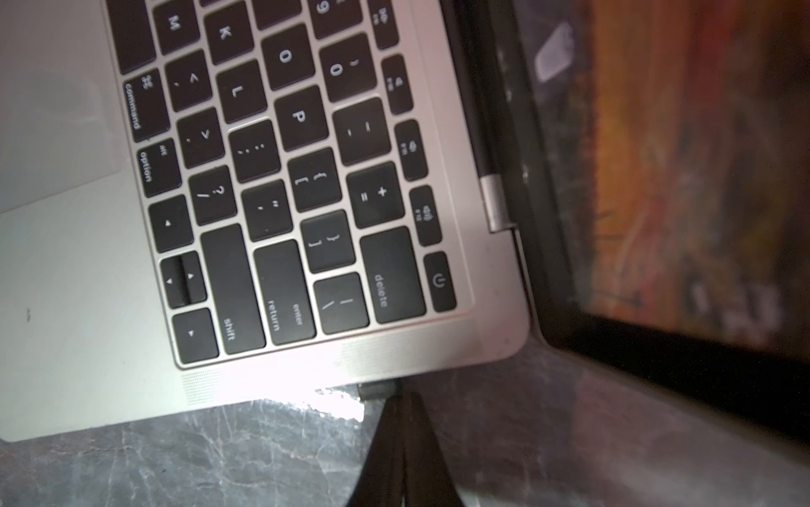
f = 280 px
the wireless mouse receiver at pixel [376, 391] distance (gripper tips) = 1 cm
